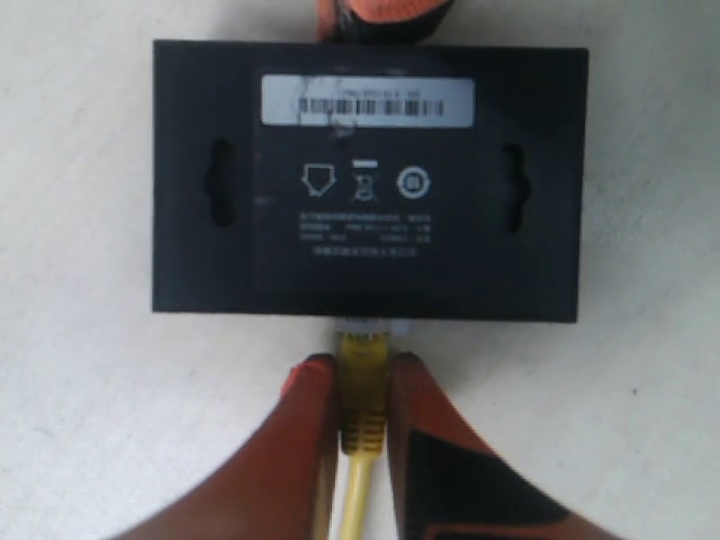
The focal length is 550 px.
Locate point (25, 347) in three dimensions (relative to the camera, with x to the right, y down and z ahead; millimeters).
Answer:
(-77, 24, 130)

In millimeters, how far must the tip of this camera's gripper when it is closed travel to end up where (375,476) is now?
24

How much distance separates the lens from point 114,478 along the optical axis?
13.1 centimetres

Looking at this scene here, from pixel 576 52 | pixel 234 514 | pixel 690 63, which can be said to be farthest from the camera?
pixel 690 63

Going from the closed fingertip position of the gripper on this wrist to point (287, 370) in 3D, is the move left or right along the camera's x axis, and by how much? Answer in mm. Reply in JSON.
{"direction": "left", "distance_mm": 18}

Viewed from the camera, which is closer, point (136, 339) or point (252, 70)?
point (252, 70)

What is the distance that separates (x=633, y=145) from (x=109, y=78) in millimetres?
121

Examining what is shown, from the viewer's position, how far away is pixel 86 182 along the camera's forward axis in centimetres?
12.9

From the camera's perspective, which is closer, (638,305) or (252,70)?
(252,70)

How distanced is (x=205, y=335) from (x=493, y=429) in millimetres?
71

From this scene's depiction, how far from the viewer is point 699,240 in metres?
0.129

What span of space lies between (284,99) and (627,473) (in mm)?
114

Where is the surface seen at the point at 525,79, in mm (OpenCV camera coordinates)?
(30, -30, 101)

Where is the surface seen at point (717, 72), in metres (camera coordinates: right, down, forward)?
(0.082, -0.040, 0.128)

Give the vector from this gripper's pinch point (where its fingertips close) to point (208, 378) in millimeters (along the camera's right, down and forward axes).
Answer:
(-37, -1, 10)

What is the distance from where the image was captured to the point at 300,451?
3.10 inches

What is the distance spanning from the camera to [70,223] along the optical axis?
5.08 inches

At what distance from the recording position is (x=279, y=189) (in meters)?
0.102

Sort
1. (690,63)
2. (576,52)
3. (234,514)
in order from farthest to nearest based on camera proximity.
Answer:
(690,63) > (576,52) > (234,514)

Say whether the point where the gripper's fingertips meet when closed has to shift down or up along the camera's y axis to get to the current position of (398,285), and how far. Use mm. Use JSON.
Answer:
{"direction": "up", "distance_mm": 24}

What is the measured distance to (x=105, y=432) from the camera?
5.13 inches

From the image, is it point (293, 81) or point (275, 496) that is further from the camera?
point (293, 81)

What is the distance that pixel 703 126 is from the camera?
0.129 metres

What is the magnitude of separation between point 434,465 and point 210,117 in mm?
70

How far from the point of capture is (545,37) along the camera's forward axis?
128 mm

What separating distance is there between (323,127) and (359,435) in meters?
0.063

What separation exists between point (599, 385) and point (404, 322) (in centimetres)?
4.8
